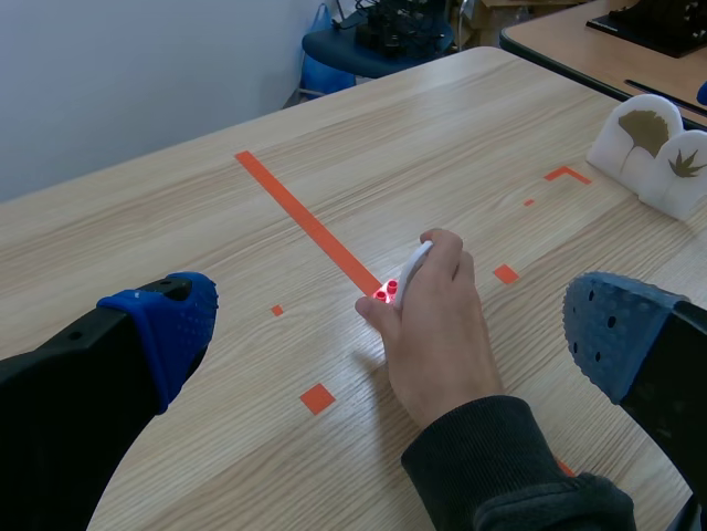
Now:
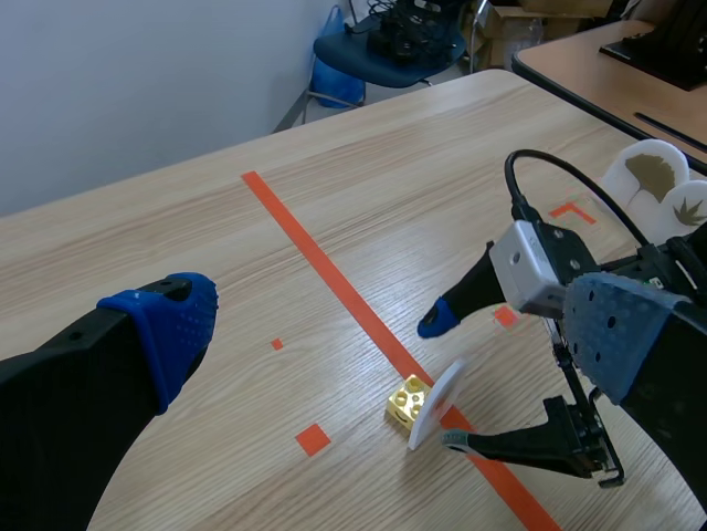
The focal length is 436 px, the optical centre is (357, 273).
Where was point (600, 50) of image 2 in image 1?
[587, 24]
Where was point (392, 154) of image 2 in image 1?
[385, 129]
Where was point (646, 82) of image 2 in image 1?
[635, 51]
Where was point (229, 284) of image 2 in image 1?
[227, 256]
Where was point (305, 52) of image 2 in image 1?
[294, 50]
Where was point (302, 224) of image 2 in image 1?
[297, 197]
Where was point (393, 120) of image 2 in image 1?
[384, 97]
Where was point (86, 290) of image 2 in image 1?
[83, 268]
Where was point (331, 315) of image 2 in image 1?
[331, 281]
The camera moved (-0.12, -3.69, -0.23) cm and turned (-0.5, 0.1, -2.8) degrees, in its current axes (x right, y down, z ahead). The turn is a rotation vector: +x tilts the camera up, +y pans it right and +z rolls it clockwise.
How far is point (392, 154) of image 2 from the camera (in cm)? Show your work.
Match in image 1: (385, 129)
Lens distortion: small
Corrected for the turn = (385, 129) rotated by (0.5, -0.1, 2.8) degrees = (391, 126)
Parallax in y = 126 - 154 = -28 px
Pixels from centre = 126 - 273 = -147 px
Depth = (focal length * move down - pixels from centre * move ahead) / parallax = (436 * (-3.69) - (-147) * (-0.23)) / (-28) = (-1608.84 - 33.81) / (-28) = -1642.65 / (-28) = 58.7 cm
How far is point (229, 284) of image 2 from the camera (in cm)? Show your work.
Match in image 1: (227, 256)
Lens distortion: small
Corrected for the turn = (227, 256) rotated by (0.5, -0.1, 2.8) degrees = (227, 246)
Parallax in y = 246 - 284 = -38 px
Pixels from centre = 246 - 273 = -27 px
Depth = (focal length * move down - pixels from centre * move ahead) / parallax = (436 * (-3.69) - (-27) * (-0.23)) / (-38) = (-1608.84 - 6.21) / (-38) = -1615.05 / (-38) = 42.5 cm
